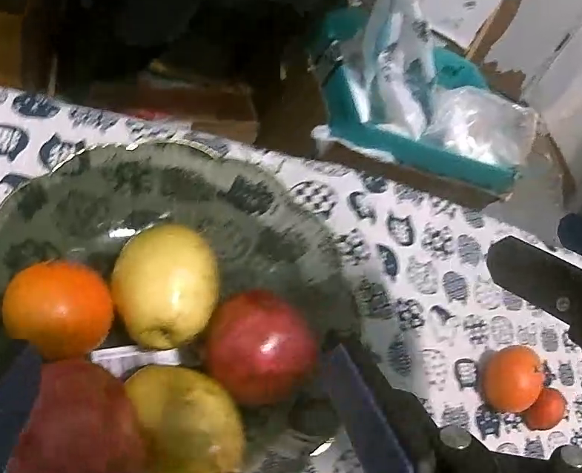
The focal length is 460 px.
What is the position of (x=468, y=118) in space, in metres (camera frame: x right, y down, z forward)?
(0.280, -0.173, 0.649)

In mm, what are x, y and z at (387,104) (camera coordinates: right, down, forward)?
(144, -185, 627)

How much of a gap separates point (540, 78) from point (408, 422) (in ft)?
7.266

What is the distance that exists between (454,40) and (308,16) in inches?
14.68

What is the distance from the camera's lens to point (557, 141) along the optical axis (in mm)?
1764

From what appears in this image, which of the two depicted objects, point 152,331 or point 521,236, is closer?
point 152,331

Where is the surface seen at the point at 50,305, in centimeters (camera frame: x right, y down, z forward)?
(-12.6, 3.8, 21.6)

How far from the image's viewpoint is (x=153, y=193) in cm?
34.0

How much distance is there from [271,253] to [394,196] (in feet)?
0.507

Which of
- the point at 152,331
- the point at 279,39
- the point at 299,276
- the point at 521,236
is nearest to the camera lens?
the point at 152,331

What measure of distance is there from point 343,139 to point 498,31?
5.060 ft

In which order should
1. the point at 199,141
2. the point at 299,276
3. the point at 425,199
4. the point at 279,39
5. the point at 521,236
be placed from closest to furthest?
the point at 299,276, the point at 199,141, the point at 425,199, the point at 521,236, the point at 279,39

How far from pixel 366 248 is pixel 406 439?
309 millimetres

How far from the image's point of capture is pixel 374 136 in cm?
55.5

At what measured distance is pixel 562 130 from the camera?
5.703ft

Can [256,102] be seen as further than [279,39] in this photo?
Yes

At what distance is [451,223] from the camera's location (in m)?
0.465

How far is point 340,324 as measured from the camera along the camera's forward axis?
30.3 centimetres

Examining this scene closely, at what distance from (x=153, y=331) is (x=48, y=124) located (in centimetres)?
19.5

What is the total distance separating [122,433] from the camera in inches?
6.60

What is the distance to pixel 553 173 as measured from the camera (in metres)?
1.704

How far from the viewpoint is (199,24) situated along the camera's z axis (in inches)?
24.97

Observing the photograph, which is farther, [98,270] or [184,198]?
[184,198]
